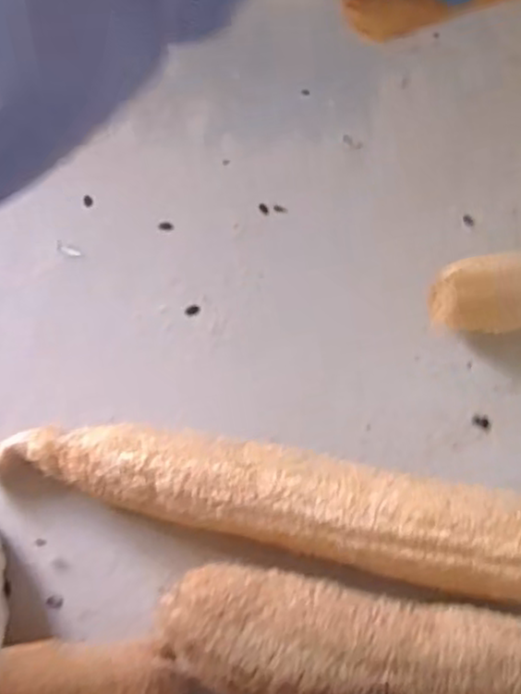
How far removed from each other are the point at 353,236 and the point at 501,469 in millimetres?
258

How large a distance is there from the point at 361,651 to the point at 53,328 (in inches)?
15.08

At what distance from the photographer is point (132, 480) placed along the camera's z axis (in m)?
0.518

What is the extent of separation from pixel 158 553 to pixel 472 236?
394mm

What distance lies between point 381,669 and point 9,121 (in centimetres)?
37.2

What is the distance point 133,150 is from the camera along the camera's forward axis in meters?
0.712

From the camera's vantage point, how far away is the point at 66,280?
26.23 inches

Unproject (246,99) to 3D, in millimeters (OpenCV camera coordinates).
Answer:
(-11, -264, 731)

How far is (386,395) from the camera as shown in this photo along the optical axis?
588 millimetres

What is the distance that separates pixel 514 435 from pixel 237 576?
0.252m

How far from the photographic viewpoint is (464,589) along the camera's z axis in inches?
18.87

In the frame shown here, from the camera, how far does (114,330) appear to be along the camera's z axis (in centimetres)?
63.8

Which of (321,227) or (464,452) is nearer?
(464,452)

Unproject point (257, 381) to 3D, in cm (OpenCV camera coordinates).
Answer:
(0.1, 2.8, 60.3)

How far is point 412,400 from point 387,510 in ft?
0.443

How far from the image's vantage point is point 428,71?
2.362 ft

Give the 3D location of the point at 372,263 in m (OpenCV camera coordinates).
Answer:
(0.109, -0.080, 0.647)

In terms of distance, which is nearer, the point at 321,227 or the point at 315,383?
the point at 315,383

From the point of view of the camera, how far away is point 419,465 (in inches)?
21.97

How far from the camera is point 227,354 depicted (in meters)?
0.617
